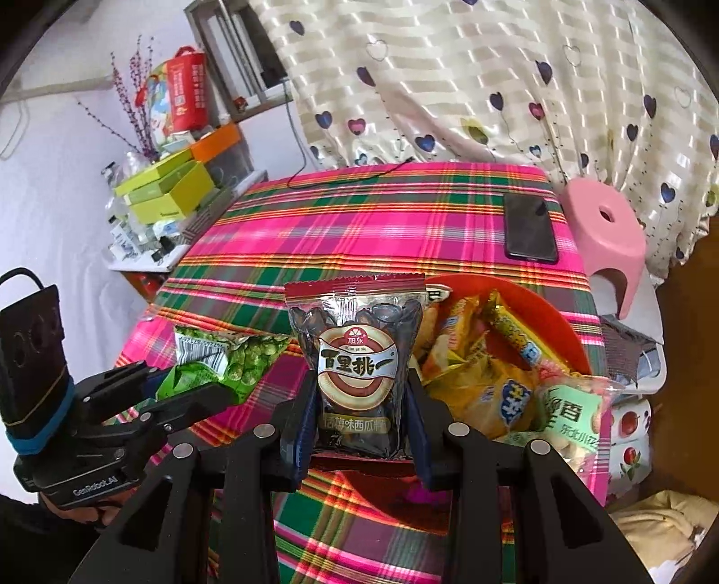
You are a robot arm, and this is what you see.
Q: Along the viewing direction, how far away is point (517, 143)? Tell me briefly.
A: Roughly 491 mm from the viewpoint.
Q: How far off is point (148, 395) from whoever took this picture? Answer in a sentence.
A: It's 137 mm away.
Q: Find the depth of point (383, 148). Tell me briefly.
A: Roughly 647 mm.
Q: Estimate the true distance between point (517, 143) and point (288, 271). Tell me briefly.
A: approx 587 mm
Q: Does point (465, 144) lie beyond 1200 mm of the camera?
A: no
